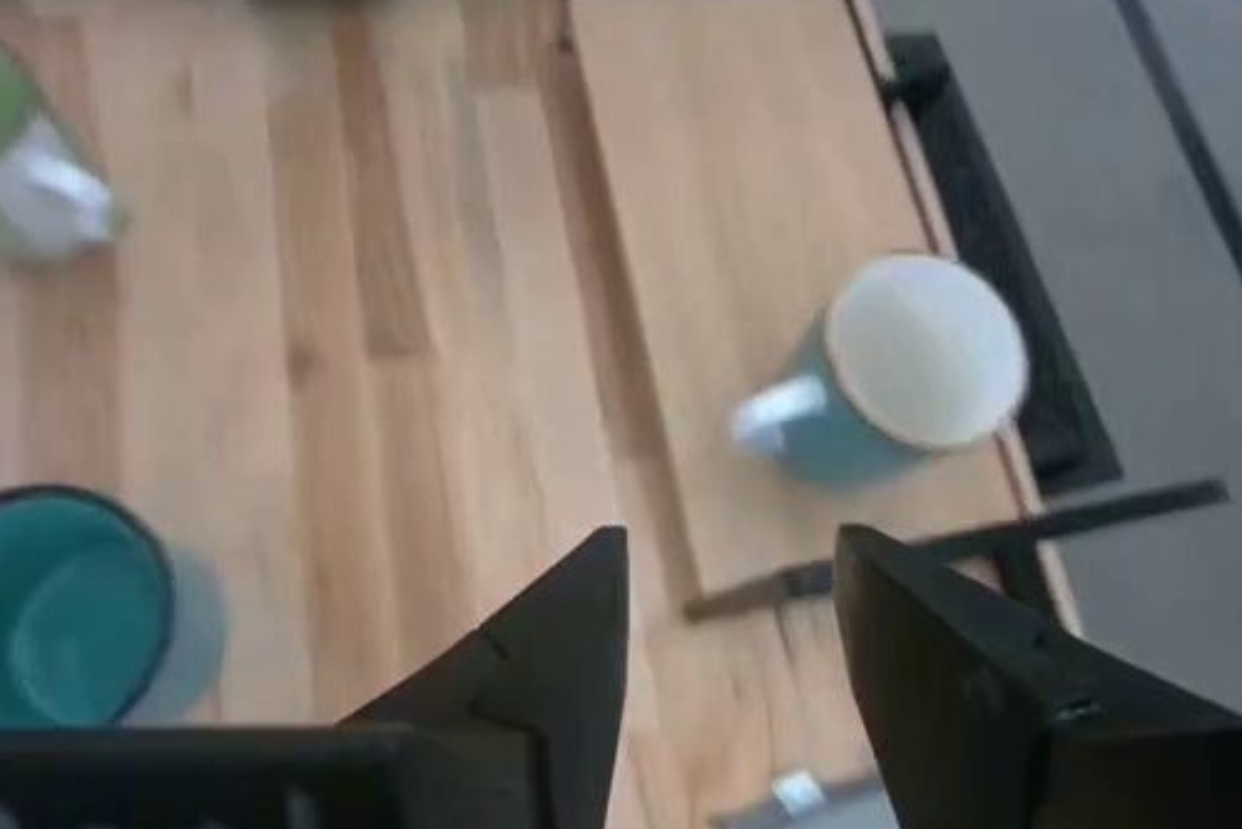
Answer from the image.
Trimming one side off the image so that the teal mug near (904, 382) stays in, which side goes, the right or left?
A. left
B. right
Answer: A.
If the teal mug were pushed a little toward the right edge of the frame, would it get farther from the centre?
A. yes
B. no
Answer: A.
